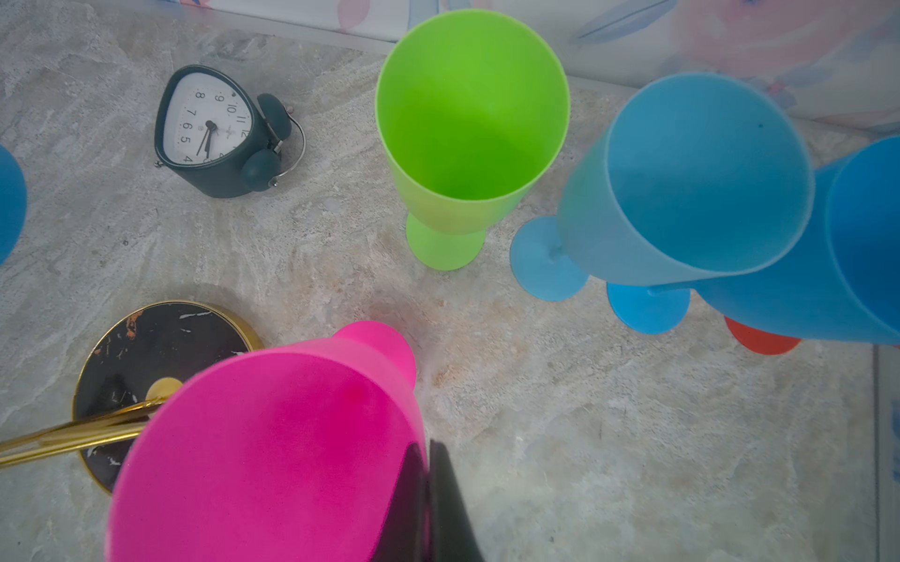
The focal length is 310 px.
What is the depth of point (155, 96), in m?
0.315
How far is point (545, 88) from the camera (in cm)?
14.2
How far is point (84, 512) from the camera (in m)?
0.265
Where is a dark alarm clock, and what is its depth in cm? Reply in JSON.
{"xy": [220, 139], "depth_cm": 25.5}
